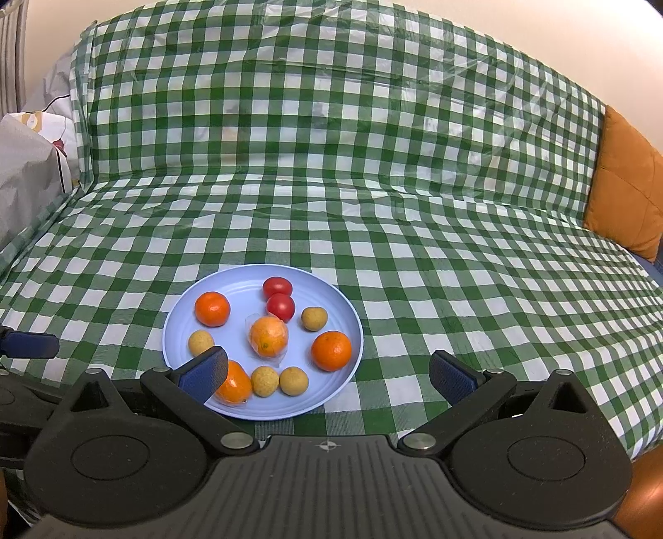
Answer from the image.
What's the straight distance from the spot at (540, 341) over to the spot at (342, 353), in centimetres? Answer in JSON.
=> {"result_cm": 28.6}
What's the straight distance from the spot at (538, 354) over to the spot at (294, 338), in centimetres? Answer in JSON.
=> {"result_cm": 30.5}
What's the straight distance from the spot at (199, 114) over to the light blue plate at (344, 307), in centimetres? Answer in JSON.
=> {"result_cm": 50.9}
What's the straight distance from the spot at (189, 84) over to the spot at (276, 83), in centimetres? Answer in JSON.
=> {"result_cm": 18.1}
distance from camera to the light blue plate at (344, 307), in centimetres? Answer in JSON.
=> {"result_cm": 33.8}
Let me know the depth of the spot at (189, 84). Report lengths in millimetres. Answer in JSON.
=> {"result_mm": 494}
